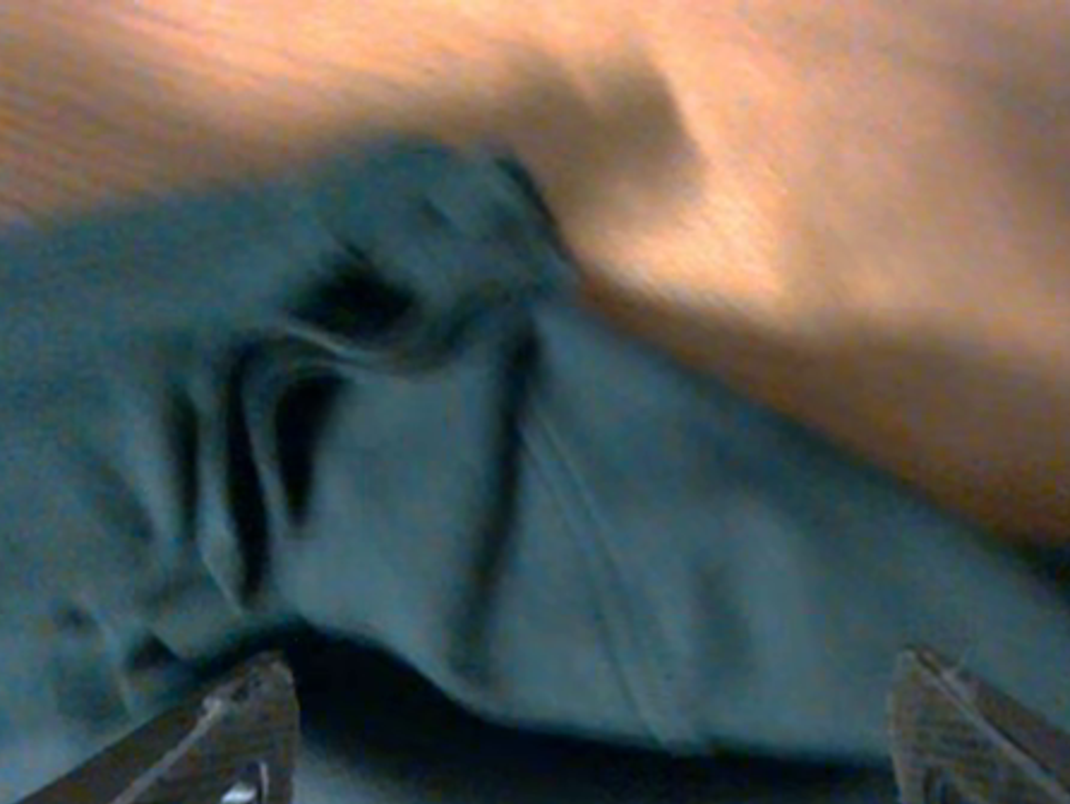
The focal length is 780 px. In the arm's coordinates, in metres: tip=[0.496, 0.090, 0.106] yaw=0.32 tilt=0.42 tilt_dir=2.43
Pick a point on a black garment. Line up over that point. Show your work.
Black garment: at (298, 404)
Going straight down, the gripper lands at: (681, 541)
Offset right in the picture ≈ -0.105 m
Offset up in the picture ≈ 0.033 m
Picture right, in the arm's axes = (cos(yaw), sin(yaw)) = (cos(0.32), sin(0.32)) = (0.949, 0.315)
Picture up, in the arm's axes = (-sin(yaw), cos(yaw)) = (-0.315, 0.949)
Move = offset right × picture right + offset up × picture up = -0.105 × (0.949, 0.315) + 0.033 × (-0.315, 0.949) = (-0.110, -0.002) m
Target = tip + move = (0.496, 0.090) + (-0.110, -0.002) = (0.386, 0.088) m
Length of the move = √((-0.110)² + (-0.002)²) = 0.110 m
Already lined up (within 0.02 m)? 0.110 ≥ 0.02, so no
